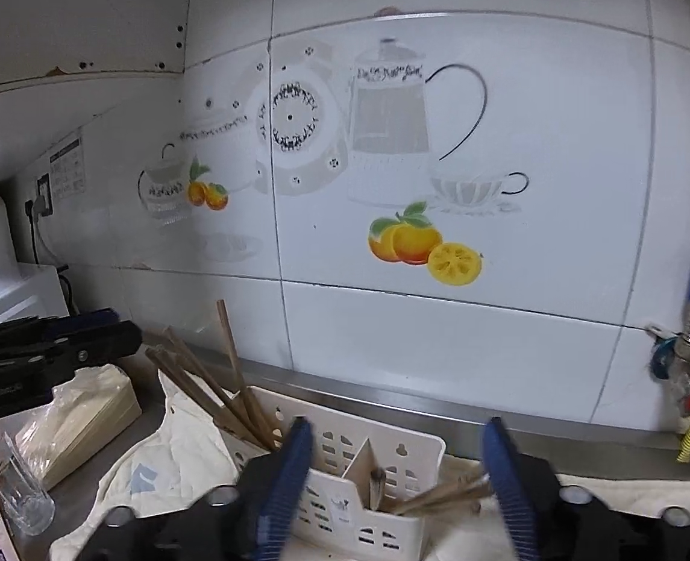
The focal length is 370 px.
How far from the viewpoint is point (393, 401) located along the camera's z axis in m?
0.360

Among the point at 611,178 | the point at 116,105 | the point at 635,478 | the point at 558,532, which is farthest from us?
the point at 116,105

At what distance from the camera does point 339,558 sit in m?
0.287

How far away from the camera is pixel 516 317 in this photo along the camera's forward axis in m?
0.292

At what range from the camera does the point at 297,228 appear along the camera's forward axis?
35.7cm

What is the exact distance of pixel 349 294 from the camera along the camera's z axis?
35.7 cm

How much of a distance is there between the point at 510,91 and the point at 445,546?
0.413m

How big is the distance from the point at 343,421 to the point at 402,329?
10.3 centimetres

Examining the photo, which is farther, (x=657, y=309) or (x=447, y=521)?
(x=447, y=521)

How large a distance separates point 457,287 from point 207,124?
31.0cm

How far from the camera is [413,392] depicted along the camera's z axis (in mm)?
363

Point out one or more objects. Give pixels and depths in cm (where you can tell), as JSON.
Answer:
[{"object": "white slotted utensil holder", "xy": [372, 531], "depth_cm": 25.0}, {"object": "drinking glass", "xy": [26, 498]}]

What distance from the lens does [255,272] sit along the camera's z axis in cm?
39.9

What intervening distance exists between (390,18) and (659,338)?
35.9 cm

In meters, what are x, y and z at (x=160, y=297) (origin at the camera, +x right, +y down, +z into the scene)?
(-0.270, 0.016, 0.494)

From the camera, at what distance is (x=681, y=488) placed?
0.711 ft

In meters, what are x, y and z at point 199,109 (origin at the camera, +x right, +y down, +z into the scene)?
(-0.165, -0.193, 0.360)

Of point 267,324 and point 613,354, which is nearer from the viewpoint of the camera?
point 613,354
